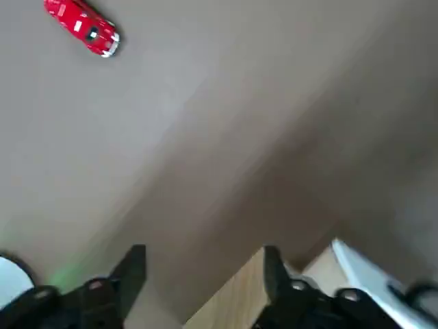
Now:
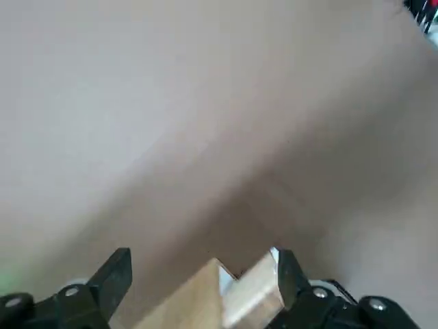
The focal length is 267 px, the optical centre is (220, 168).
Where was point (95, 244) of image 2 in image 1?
[124, 241]
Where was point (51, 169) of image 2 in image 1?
[65, 165]
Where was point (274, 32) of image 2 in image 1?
out of view
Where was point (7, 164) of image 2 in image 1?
[22, 164]
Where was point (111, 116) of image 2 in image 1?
[114, 95]
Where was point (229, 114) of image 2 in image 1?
[258, 71]
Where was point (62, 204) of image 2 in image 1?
[83, 201]
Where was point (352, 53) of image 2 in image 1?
out of view
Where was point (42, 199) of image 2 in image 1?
[63, 197]
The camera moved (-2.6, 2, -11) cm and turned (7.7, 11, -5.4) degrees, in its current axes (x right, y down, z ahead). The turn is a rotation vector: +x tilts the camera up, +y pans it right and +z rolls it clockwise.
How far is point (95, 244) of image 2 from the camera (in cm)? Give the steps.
In image 1: (124, 241)
Lens distortion: small
Corrected for the turn = (124, 241) rotated by (-7.7, -11, 5.4) degrees = (45, 277)
Parallax in x = 45 - 95 = -50 px
Pixels from centre = 45 - 220 = -175 px
Depth = (focal length · move right - pixels from centre · move ahead) / parallax = (267 · (-2.6) - (-175) · (-11)) / (-50) = (-694.2 - 1925) / (-50) = -2619.2 / (-50) = 52.4 cm
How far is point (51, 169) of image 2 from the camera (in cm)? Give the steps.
In image 1: (65, 165)
Lens distortion: small
Corrected for the turn = (65, 165) rotated by (-7.7, -11, 5.4) degrees = (-15, 184)
Parallax in x = -15 - 51 = -66 px
Pixels from centre = -15 - 220 = -235 px
Depth = (focal length · move right - pixels from centre · move ahead) / parallax = (267 · (-2.6) - (-235) · (-11)) / (-66) = (-694.2 - 2585) / (-66) = -3279.2 / (-66) = 49.7 cm
